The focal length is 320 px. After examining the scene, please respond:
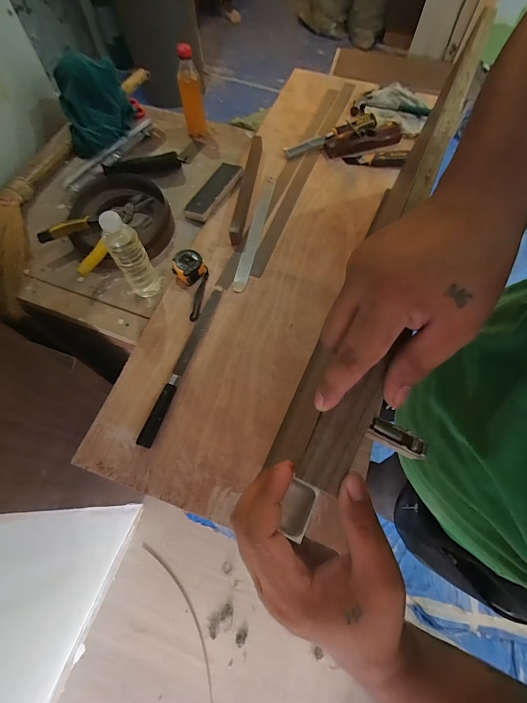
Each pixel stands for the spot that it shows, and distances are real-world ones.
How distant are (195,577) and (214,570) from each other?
2.58 inches

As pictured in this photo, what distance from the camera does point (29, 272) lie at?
26.67 inches

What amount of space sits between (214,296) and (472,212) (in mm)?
511

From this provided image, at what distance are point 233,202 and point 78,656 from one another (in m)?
1.394

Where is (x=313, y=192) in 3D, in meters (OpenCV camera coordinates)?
(0.117, -0.368, 0.745)

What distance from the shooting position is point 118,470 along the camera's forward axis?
0.517 metres

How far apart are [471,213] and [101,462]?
1.874ft

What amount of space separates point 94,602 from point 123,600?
0.094 meters

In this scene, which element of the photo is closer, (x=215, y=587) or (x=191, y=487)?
(x=191, y=487)

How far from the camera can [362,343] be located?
0.180m

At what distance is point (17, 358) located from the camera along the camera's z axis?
45.2 cm

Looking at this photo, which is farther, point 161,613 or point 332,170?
point 161,613

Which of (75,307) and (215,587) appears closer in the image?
(75,307)

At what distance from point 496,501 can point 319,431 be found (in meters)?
0.153

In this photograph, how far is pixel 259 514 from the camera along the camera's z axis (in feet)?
0.635

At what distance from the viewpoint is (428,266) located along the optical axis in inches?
6.48

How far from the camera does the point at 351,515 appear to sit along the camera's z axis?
0.652 ft

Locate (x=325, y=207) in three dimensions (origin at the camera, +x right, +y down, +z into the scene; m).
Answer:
(0.141, -0.326, 0.728)

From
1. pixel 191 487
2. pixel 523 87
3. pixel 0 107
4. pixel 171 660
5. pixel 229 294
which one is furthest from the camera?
pixel 171 660

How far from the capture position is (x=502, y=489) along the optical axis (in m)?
0.234

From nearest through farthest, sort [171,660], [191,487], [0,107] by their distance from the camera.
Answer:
[191,487] < [0,107] < [171,660]

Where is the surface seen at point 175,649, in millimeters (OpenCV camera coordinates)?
(-275, 928, 1002)

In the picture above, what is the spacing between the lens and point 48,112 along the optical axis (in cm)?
85.7
